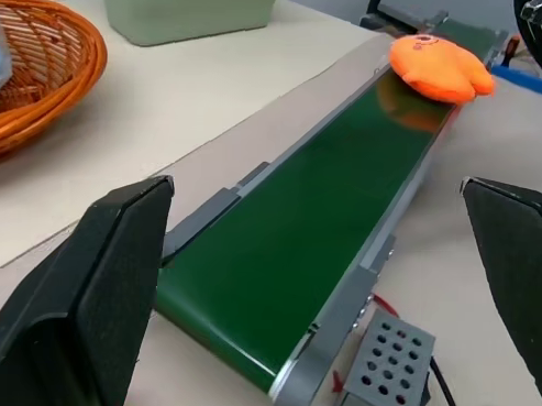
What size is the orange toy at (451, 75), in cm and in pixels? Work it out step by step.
Real span ≈ 10.5 cm
Edges: (391, 45), (488, 94)
Apparent span = √((488 - 391)² + (94 - 45)²) = 109 px
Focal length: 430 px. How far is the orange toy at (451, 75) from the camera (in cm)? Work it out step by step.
Depth = focal length · real span / apparent span = 430 · 10.5 / 109 = 41.4 cm
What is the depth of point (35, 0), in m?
0.451
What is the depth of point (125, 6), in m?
0.550
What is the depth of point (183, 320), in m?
0.208
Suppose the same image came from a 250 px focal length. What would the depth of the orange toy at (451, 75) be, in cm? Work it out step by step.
Depth = focal length · real span / apparent span = 250 · 10.5 / 109 = 24.1 cm
